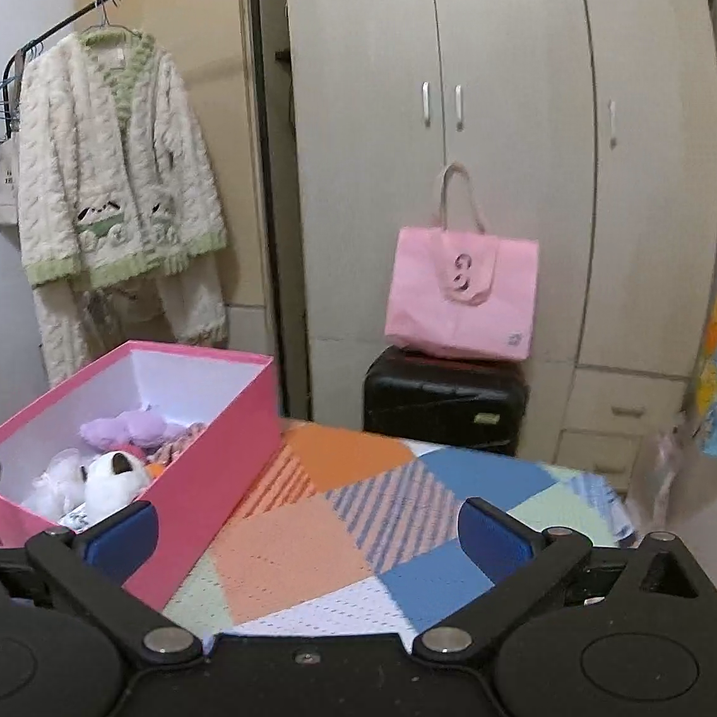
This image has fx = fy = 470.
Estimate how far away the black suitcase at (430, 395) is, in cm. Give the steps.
Actual span ≈ 35.2 cm
Opposite edges: (363, 385), (525, 411)
Span in pixels = sqrt((525 - 363)^2 + (411 - 385)^2) = 164 px
Depth = focal length * actual span / span in pixels = 470 * 35.2 / 164 = 100.9 cm
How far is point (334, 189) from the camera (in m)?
1.033
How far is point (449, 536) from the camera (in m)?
0.401
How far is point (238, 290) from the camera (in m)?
1.380
